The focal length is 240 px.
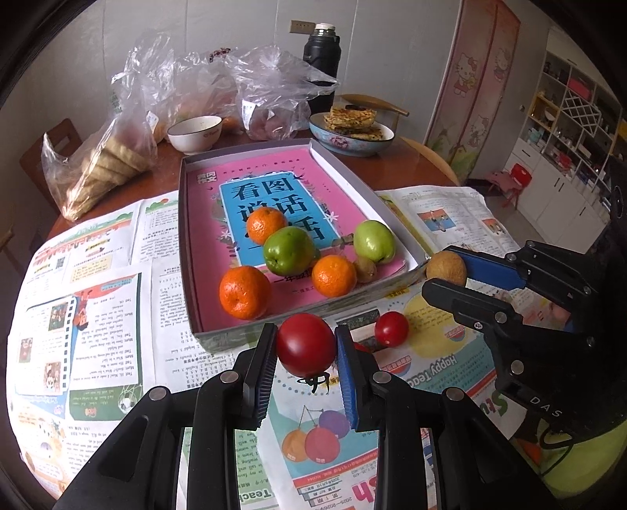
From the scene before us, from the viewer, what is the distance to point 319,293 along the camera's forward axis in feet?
0.72

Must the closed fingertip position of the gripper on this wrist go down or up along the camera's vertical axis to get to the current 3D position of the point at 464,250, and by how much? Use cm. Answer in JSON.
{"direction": "up", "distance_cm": 4.6}

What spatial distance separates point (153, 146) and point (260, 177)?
0.24 meters

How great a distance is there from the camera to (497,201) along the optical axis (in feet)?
6.71

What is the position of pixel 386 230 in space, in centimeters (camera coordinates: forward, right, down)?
(22.7, 7.7, -3.7)

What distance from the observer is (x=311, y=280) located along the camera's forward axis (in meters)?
0.23

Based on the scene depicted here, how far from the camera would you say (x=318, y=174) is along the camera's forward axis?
1.160 feet

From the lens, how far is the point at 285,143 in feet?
1.24

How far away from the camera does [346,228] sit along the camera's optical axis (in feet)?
0.92

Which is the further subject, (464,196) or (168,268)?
(464,196)

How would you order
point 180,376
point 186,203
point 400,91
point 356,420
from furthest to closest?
point 400,91
point 186,203
point 180,376
point 356,420

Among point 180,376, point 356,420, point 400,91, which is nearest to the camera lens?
point 356,420

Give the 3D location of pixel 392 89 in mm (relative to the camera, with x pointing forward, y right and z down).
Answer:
(1079, 491, -1055)

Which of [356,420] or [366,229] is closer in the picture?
[356,420]

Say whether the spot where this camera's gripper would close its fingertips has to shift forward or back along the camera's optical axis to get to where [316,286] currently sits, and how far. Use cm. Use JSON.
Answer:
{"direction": "forward", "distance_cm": 7.9}

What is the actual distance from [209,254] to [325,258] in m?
0.12

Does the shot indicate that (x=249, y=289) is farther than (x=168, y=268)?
No

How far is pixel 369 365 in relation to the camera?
8.9 cm

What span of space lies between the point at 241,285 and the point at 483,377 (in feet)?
0.82

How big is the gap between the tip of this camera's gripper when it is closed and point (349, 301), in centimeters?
7.8

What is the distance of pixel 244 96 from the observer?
379mm

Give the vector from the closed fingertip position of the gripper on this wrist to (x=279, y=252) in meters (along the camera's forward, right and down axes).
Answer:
(0.066, -0.024, -0.048)

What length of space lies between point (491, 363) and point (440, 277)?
171 millimetres

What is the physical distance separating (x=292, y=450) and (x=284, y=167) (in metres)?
0.37

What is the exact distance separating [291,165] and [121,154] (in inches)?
12.15

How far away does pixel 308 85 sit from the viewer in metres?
0.38

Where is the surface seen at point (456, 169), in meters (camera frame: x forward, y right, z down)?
(1.768, 1.338, -0.897)
